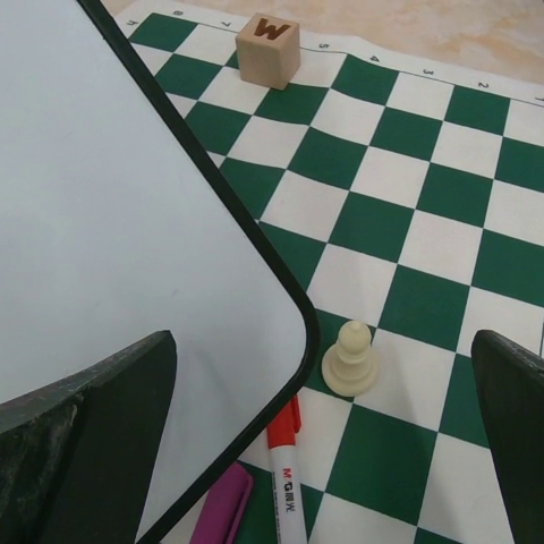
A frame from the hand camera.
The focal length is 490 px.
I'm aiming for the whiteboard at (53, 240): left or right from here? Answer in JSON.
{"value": "left"}
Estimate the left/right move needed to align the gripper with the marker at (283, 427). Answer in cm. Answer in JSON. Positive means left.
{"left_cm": 1.8}
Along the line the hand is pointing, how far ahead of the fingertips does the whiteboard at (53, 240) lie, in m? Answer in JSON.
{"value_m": 0.018}
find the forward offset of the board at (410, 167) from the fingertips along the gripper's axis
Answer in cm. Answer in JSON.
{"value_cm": 14.6}
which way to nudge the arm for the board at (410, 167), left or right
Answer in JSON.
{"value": "right"}
